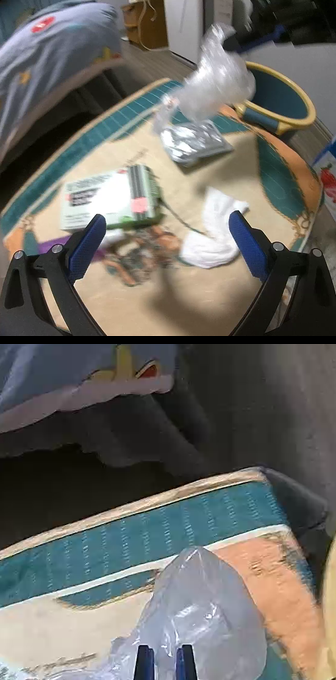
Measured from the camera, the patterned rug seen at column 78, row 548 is 33.8 cm away.
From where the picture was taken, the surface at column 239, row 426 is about 72.2 cm away.
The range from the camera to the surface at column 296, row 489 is 40.6 cm.
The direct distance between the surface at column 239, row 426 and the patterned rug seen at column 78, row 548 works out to 48.7 cm.
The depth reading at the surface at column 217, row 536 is 30.7 cm.
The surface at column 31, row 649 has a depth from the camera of 29.2 cm.
